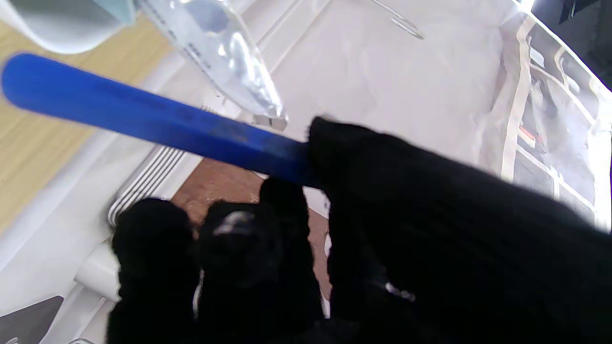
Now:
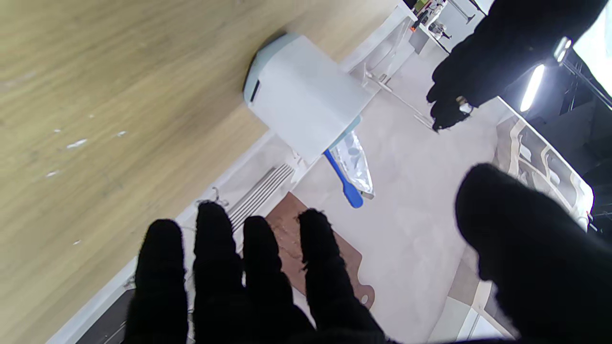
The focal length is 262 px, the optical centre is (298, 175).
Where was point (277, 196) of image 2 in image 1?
[191, 159]
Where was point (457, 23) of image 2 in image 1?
out of view
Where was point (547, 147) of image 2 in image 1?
[561, 48]
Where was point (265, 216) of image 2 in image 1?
[176, 187]
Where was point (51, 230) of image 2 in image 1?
out of view
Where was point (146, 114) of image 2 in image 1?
out of view
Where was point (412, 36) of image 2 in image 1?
out of view
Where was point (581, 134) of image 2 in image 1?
[584, 42]
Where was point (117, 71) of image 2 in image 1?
out of view
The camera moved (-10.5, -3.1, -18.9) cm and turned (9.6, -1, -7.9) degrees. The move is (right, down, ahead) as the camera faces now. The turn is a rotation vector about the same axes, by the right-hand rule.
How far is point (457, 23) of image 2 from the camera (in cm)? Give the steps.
Same point in image 1: out of view, so can't triangulate
Depth ≈ 295.9 cm
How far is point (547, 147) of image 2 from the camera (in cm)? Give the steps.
Same point in image 1: (561, 48)
Lens distortion: too large to triangulate
Depth ≈ 100.2 cm
